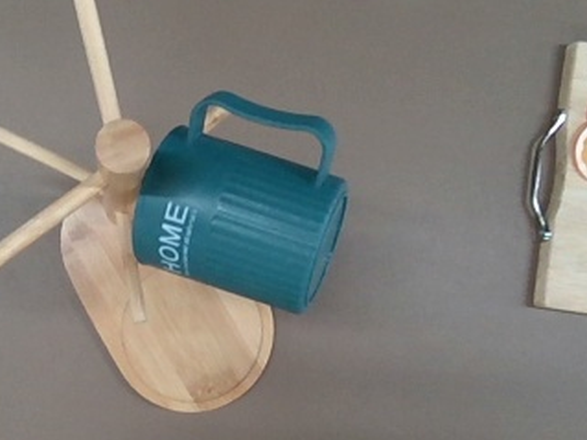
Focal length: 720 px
checking depth order, the cup at x=241, y=231 or pixel x=10, y=359 nearer the camera?
The cup at x=241, y=231.
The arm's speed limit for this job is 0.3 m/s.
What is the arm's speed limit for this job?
0.3 m/s
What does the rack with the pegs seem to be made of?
It seems to be made of light-coloured wood.
What's the distance from my viewpoint to pixel x=411, y=289? I need it in centimeters.
64.8 cm.
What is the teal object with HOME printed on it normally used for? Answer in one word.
Drinking
What's the distance between the cup at x=241, y=231 and pixel x=21, y=391? I need it in centimeters.
31.3 cm.
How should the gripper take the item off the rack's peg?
Grip it firmly and slide it outward along the peg.
Find the depth of pixel x=479, y=323. I need it in centimeters.
66.2 cm.
